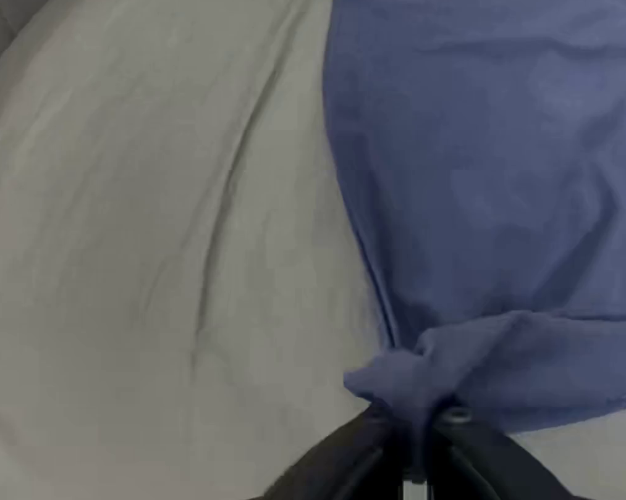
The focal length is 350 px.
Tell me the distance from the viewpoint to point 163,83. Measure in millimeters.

214

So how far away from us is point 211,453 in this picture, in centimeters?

13

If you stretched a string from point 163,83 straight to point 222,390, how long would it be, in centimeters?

20

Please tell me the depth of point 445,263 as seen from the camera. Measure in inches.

6

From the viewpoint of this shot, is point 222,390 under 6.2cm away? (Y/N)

N

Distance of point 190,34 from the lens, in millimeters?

234

